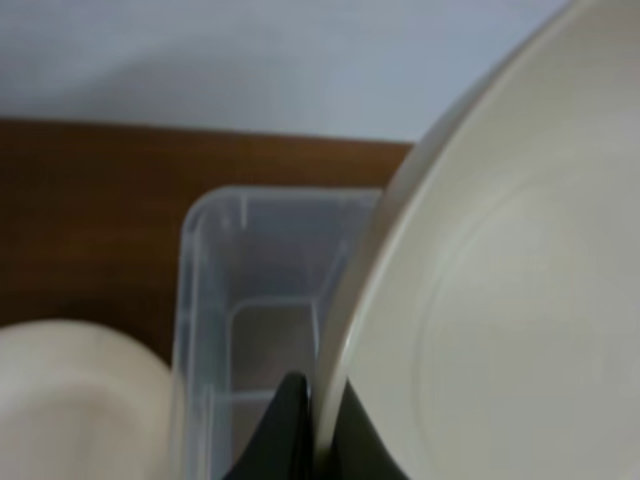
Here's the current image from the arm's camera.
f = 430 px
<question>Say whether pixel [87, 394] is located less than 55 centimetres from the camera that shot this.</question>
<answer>yes</answer>
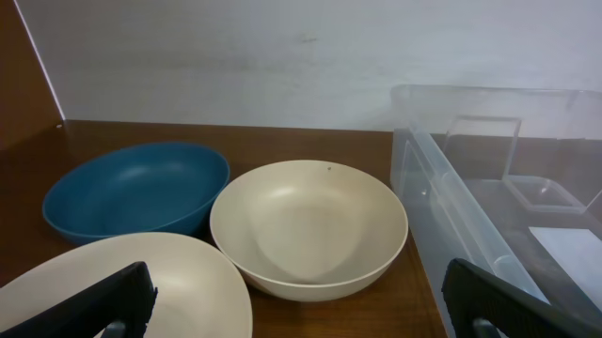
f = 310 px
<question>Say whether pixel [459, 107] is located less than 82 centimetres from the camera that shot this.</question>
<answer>yes</answer>
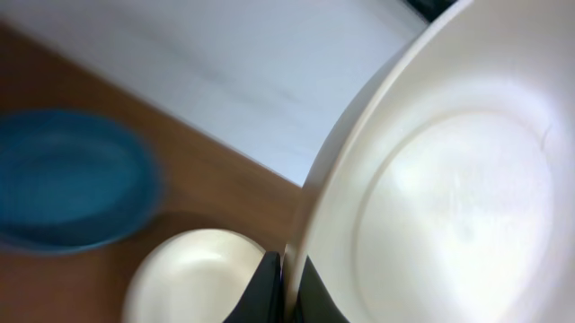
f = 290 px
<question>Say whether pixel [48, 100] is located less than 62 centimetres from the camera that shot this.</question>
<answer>yes</answer>
